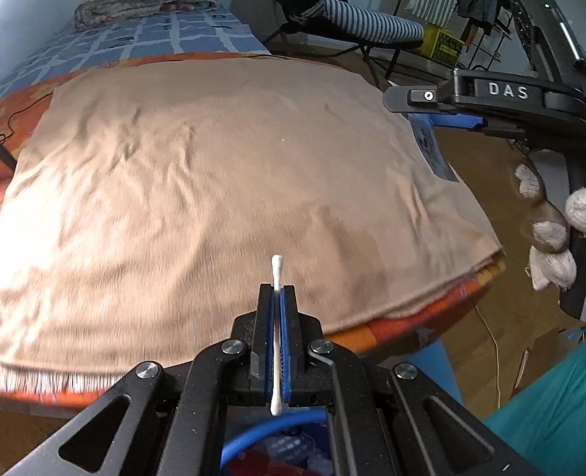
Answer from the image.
Q: What's the distance to the sachet at (432, 153) from the camera position? Report lengths in meters. Tell me briefly.
A: Close to 0.179 meters.
Q: How far from the camera would you say point (351, 357) is? Report lengths in meters. Answer in a sentence.
A: It's about 0.075 meters away.
Q: Which one is closer up, the tan blanket at (207, 192) or the blue trash basket at (273, 426)? Answer in a sentence.
A: It looks like the blue trash basket is nearer.
Q: Say whether point (485, 342) sits closer to the lens than the striped cushion at (357, 25) does. (yes/no)
A: yes
Q: Which one is farther, camera-wise: point (155, 323) or point (401, 241)? Answer in a sentence.
A: Point (401, 241) is farther.
Q: quick q: point (100, 351) under 0.32 meters from the cam? (yes/no)
A: yes
